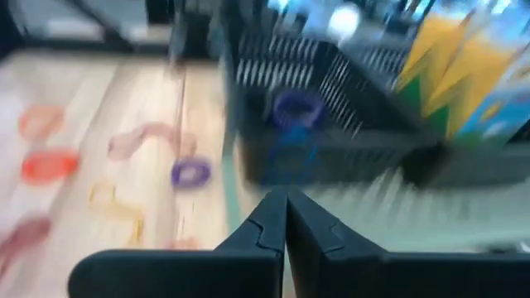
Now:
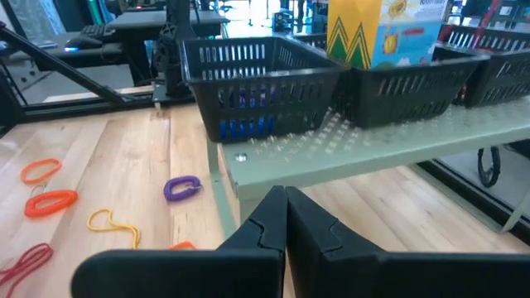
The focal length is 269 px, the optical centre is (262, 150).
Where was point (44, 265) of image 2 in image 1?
[39, 241]
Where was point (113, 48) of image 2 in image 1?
out of view
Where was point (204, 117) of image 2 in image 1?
[246, 166]
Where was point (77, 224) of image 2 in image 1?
[76, 197]
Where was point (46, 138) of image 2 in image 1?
[48, 75]
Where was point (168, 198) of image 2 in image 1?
[175, 183]
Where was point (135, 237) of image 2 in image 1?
[138, 220]
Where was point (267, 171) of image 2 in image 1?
hidden
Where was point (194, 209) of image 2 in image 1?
[201, 202]
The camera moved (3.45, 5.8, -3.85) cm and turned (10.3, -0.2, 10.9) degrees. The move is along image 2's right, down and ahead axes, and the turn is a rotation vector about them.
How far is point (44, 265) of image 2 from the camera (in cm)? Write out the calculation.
Same point in image 1: (39, 241)
Lens distortion: small
Without the rotation = (39, 241) rotated by (-10.3, 0.2, -10.9) degrees = (47, 345)
Shift in y = 345 - 265 = 80 px
Pixels from centre = 345 - 150 = 195 px
Depth = (focal length * move down - pixels from centre * move ahead) / shift = (269 * 5.8 - 195 * (-3.85)) / 80 = (1560.2 - (-750.75)) / 80 = 2310.95 / 80 = 28.9 cm
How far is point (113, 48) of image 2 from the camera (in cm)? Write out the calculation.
Same point in image 1: out of view, so can't triangulate
Estimated depth: about 102.5 cm
